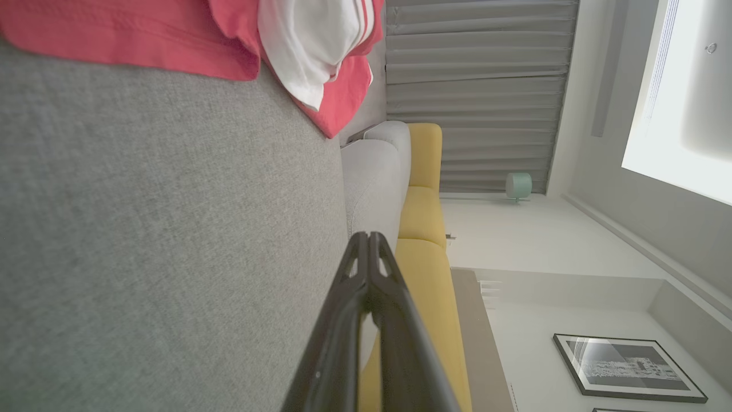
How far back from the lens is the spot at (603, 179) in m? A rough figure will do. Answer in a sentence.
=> Looking through the camera, the spot at (603, 179) is about 2.9 metres away.
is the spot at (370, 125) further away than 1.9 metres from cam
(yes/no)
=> Yes.
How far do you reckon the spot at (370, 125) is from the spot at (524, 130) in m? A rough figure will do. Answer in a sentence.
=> distance from the spot at (370, 125) to the spot at (524, 130) is roughly 2.1 metres
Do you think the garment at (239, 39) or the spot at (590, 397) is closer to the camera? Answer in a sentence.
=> Comparing how far the garment at (239, 39) and the spot at (590, 397) are from the camera, the nearer is the garment at (239, 39).
